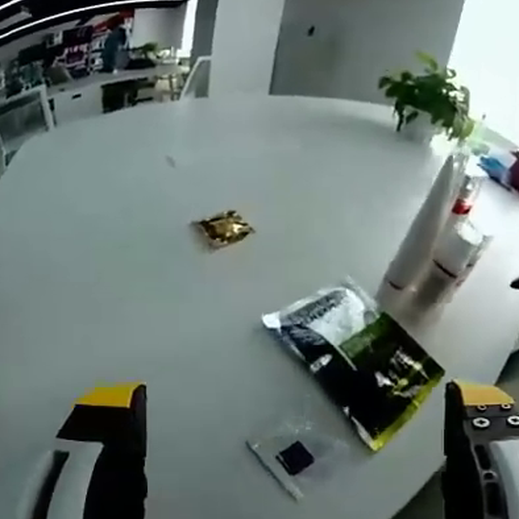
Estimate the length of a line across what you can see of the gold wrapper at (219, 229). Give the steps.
True size ≈ 5.7 cm
Edges: (205, 235), (245, 221)
Size in pixels = sqrt((245 - 205)^2 + (235 - 221)^2) = 42 px
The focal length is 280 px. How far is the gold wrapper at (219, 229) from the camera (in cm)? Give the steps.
Distance = focal length * true size / size in pixels = 280 * 5.7 / 42 = 38.0 cm
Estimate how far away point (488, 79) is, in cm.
152.1
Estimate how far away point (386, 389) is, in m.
0.223
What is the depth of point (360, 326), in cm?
27.1
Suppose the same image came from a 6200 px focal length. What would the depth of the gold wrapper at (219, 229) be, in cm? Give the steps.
Distance = focal length * true size / size in pixels = 6200 * 5.7 / 42 = 841.4 cm
